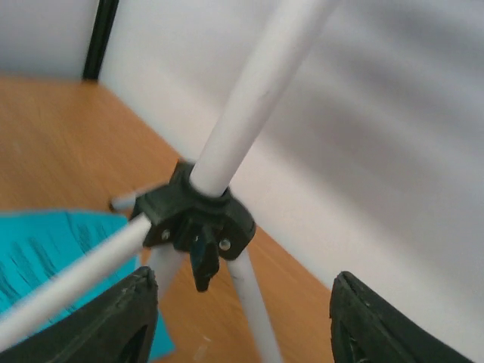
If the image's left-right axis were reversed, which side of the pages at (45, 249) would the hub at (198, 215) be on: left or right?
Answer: Left.
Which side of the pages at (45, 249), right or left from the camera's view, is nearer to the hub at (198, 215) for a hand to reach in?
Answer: Right.
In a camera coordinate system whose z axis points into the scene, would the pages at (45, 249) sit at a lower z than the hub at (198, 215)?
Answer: No.
